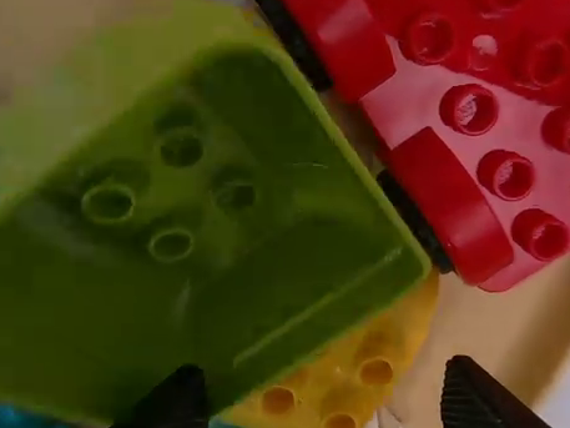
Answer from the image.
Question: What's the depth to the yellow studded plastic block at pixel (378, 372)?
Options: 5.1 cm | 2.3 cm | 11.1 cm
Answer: 11.1 cm

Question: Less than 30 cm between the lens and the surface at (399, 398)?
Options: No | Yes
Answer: Yes

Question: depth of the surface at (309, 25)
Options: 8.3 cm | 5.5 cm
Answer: 8.3 cm

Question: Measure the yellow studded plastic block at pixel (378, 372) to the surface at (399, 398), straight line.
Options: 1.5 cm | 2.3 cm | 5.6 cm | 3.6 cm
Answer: 3.6 cm

